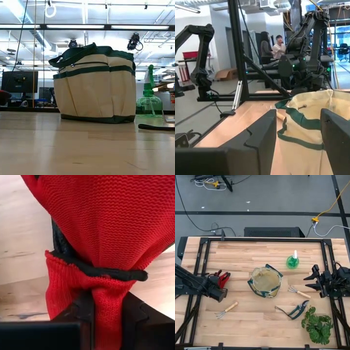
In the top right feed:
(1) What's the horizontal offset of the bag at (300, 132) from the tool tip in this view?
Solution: 1.5 centimeters to the right.
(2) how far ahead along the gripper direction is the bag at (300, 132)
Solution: 11.8 centimeters.
